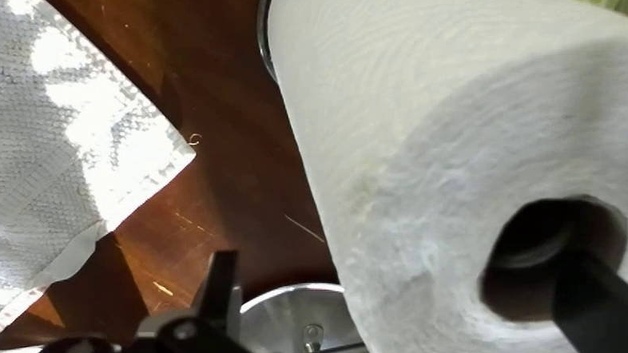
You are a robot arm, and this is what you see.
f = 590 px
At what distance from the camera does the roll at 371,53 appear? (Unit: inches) 7.2 in
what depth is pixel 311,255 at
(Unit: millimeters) 499 mm
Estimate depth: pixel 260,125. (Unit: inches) 17.1 in
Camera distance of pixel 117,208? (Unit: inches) 17.4 in
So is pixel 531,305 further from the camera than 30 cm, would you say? no
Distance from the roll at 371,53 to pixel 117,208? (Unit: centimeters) 31.5 cm
